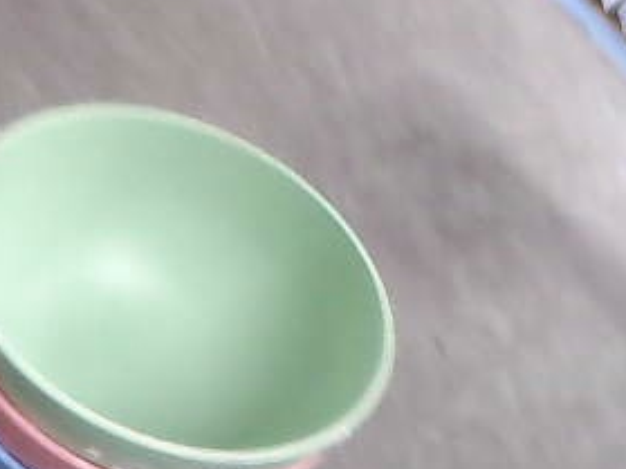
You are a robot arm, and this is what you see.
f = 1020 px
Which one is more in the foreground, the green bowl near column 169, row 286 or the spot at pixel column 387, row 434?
The green bowl near column 169, row 286.
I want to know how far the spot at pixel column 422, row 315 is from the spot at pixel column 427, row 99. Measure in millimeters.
About 217 mm.
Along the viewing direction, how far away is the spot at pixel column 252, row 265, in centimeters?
About 40.0 cm.
